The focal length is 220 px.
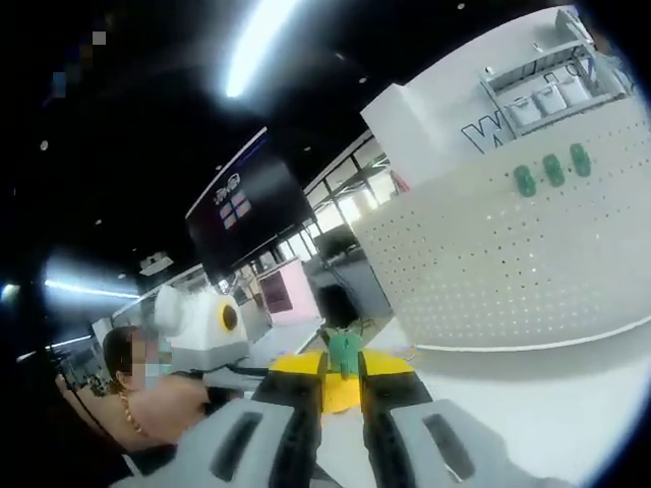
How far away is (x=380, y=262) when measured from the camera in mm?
475

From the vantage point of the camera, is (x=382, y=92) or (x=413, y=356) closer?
(x=413, y=356)

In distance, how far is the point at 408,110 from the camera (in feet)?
7.271

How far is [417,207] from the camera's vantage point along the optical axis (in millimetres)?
355

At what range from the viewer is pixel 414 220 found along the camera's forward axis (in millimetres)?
369

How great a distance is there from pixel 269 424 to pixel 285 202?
1.961 ft

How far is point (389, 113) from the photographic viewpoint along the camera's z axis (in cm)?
241.7

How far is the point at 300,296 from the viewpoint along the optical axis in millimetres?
748

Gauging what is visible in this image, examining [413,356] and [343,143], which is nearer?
[413,356]

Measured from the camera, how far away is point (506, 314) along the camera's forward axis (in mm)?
291

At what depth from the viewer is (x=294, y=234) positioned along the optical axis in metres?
0.624

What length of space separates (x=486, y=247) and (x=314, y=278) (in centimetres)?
291.2

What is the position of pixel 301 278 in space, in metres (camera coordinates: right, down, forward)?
(-0.131, 0.098, 0.732)

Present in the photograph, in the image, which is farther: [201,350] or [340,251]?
[340,251]

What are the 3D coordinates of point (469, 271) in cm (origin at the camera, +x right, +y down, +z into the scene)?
(22.5, 3.9, 32.5)

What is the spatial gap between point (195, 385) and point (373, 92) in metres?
3.278

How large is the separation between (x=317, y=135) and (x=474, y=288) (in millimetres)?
3432
